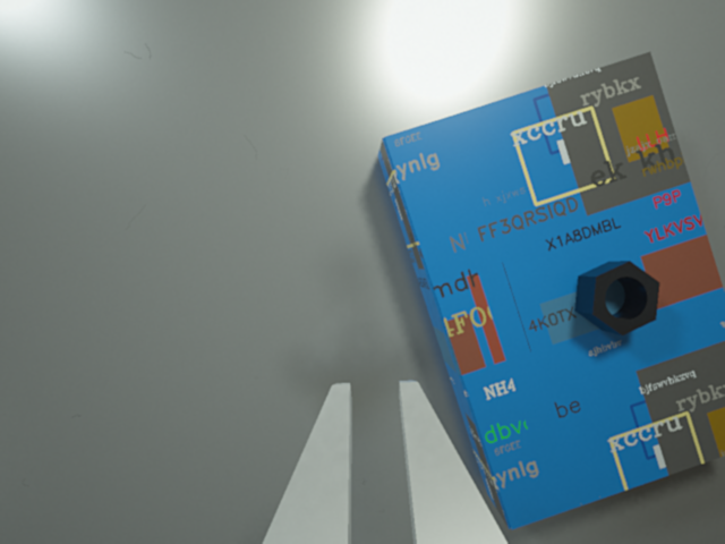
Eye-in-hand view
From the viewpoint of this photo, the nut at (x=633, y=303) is 172 mm away.
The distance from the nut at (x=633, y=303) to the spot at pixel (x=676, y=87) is 118 mm.
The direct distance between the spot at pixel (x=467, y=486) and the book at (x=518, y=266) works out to 109 mm.
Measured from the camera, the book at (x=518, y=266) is 177 mm away.
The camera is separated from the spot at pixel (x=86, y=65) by 199 mm.
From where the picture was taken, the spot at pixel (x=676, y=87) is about 207 mm away.
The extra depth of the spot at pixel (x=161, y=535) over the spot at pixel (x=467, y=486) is 113 mm.
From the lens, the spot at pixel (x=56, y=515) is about 201 mm away.
